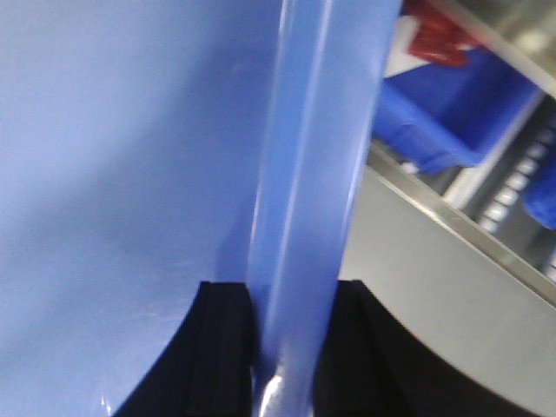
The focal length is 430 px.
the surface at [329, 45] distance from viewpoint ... 8.7cm
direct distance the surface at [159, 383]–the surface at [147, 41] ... 14.7cm
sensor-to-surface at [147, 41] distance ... 17.9cm
